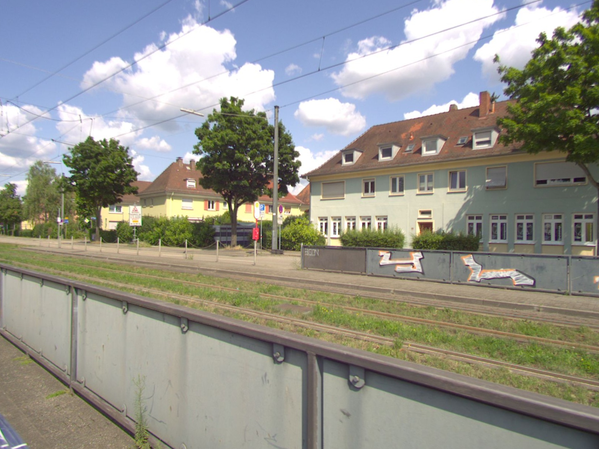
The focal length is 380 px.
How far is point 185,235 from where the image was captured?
1413 inches

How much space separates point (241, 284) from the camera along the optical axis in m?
11.8

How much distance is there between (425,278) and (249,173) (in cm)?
1971

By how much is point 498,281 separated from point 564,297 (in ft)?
4.41

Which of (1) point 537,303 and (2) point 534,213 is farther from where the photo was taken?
(2) point 534,213

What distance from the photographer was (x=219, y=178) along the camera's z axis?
93.1ft

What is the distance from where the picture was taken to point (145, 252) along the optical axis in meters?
35.9

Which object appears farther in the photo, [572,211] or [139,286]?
[572,211]

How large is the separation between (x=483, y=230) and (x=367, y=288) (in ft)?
71.0

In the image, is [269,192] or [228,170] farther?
[269,192]

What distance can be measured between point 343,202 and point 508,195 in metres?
12.0

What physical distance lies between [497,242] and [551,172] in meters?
4.89

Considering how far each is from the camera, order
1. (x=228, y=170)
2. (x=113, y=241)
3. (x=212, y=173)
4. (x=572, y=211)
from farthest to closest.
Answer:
(x=113, y=241)
(x=212, y=173)
(x=228, y=170)
(x=572, y=211)

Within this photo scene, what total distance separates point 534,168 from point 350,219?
42.8ft

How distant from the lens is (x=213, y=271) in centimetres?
1440

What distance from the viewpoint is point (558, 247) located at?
21864mm

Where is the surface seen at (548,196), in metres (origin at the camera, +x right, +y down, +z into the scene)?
(14.21, -1.58, 22.20)

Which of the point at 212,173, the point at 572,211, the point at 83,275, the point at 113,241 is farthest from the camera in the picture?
the point at 113,241

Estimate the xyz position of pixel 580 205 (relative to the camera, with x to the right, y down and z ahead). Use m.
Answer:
(15.29, -1.02, 21.20)

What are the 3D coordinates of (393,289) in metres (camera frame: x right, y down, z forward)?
(2.41, 1.61, 9.89)

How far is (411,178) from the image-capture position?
27.6 meters

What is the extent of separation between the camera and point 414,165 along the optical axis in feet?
89.3

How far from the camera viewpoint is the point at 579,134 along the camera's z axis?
16.4m
